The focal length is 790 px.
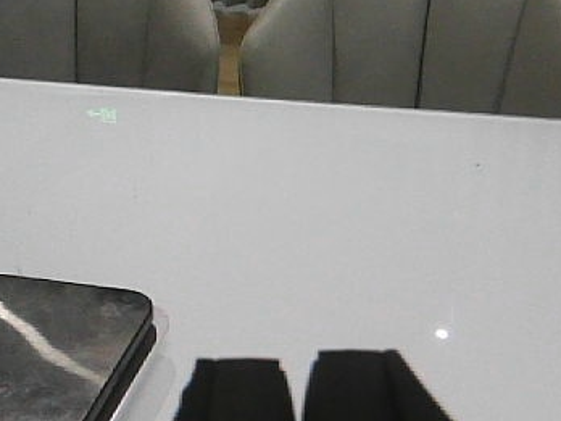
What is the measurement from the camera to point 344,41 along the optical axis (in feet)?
3.70

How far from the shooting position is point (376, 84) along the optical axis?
114.3cm

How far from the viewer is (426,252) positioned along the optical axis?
23.69 inches

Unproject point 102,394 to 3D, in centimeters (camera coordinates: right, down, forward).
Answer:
(-9.1, 9.4, 40.8)

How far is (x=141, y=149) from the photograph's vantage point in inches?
30.33

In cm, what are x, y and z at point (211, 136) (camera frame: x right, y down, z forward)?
(-6.9, -7.5, 79.9)

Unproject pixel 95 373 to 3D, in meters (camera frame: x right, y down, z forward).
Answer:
(-0.097, 0.085, 0.419)

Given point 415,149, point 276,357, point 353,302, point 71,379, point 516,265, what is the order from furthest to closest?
point 415,149 > point 516,265 > point 353,302 > point 276,357 > point 71,379

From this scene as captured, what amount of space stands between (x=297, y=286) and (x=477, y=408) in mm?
158

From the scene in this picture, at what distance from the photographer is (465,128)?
81.5cm

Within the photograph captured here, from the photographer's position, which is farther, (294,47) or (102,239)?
(294,47)

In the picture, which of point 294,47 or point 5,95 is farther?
point 294,47

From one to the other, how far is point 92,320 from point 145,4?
0.78 metres

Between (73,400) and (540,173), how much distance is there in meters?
0.48

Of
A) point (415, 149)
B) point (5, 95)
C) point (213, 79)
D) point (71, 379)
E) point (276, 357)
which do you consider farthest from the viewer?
point (213, 79)

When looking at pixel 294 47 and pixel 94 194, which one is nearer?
pixel 94 194

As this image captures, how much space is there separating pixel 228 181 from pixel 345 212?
0.381 ft

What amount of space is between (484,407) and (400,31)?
76.8 cm

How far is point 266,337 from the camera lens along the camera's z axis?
50.7cm

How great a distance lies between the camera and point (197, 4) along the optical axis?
1.10 metres

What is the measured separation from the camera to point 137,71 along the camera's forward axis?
1182 millimetres

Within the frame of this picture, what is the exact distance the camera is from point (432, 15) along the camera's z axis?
1.12 metres

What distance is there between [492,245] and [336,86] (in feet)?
1.89
